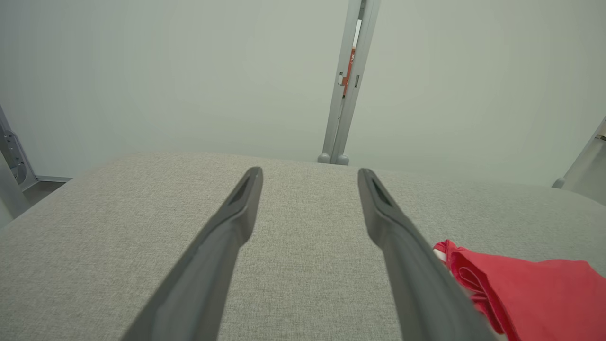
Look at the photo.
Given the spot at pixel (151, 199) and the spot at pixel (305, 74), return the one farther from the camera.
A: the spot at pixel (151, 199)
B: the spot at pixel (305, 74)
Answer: B
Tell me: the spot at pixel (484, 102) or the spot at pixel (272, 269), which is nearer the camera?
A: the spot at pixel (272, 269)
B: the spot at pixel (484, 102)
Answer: A
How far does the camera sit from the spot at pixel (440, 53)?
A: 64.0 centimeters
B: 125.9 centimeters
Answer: A
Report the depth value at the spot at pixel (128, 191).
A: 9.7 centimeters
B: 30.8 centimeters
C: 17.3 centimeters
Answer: B
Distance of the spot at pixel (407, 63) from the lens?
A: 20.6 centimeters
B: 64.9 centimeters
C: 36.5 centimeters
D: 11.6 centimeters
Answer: B
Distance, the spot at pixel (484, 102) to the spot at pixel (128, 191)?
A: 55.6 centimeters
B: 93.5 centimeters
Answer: B
